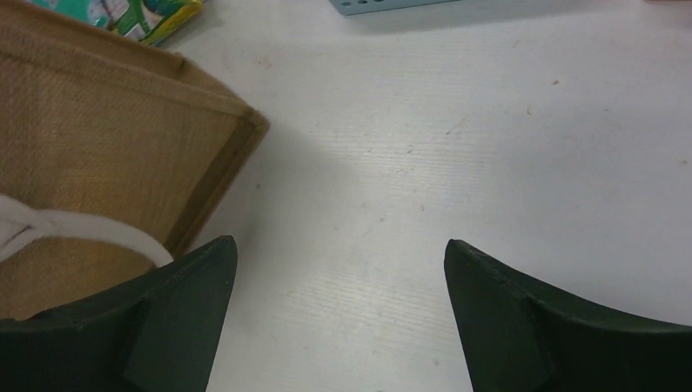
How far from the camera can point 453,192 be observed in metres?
0.322

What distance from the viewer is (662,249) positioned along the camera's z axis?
272 mm

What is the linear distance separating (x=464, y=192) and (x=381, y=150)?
0.082 meters

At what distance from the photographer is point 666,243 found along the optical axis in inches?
10.68

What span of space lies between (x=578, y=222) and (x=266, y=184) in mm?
278

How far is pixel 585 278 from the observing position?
28.7cm

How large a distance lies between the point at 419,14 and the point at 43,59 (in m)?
0.283

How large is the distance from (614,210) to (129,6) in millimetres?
501

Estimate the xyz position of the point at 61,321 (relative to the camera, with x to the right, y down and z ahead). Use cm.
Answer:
(-5.1, 2.2, 6.7)

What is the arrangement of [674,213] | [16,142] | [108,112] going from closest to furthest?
[16,142], [108,112], [674,213]

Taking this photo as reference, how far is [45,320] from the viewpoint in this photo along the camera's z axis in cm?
6.9

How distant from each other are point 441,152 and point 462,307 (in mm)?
218

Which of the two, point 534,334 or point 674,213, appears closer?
point 534,334

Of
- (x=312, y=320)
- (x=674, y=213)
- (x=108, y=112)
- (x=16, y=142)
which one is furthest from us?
(x=312, y=320)

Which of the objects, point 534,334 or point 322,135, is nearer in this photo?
point 534,334

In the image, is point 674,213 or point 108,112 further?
point 674,213

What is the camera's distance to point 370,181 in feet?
1.136

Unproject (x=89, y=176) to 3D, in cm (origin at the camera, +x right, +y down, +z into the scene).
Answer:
(-15.7, -1.2, 23.0)

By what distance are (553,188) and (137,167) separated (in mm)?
315

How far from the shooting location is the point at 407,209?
0.334 m

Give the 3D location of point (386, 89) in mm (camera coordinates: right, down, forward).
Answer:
(37, -98, 347)

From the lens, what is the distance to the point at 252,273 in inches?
15.01

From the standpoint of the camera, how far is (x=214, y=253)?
0.405ft
